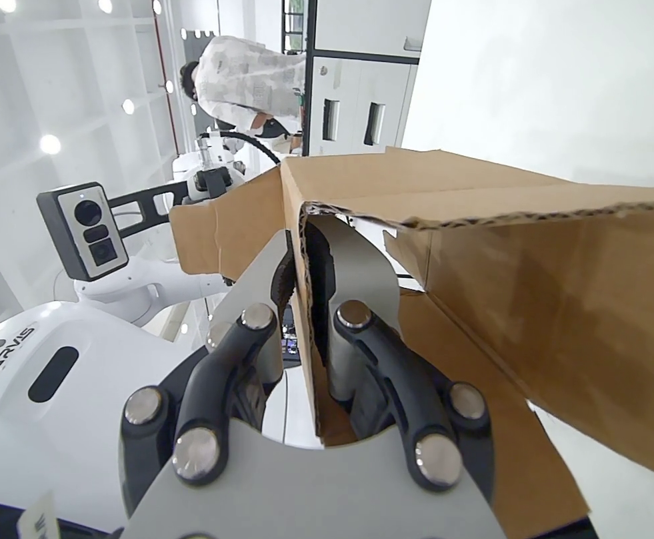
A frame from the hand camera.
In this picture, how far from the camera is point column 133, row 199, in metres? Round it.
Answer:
Around 0.27 m.
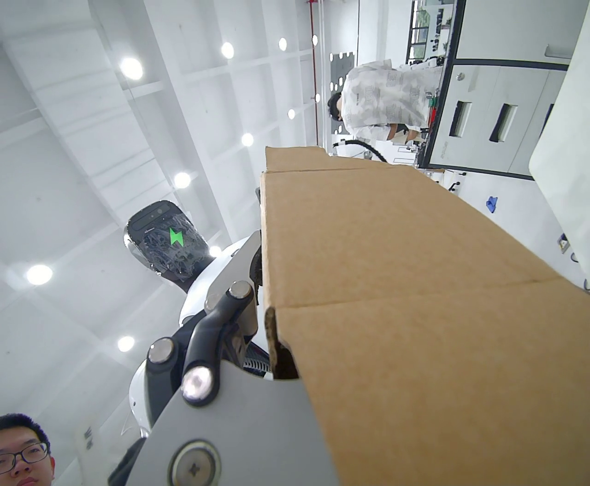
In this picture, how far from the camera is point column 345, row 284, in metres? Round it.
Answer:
Around 0.06 m.
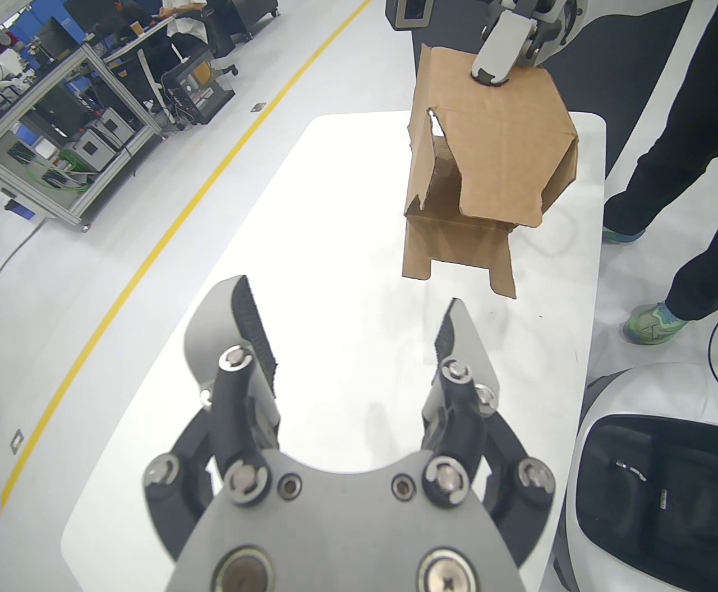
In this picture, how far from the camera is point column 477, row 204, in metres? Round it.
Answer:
Around 0.13 m.
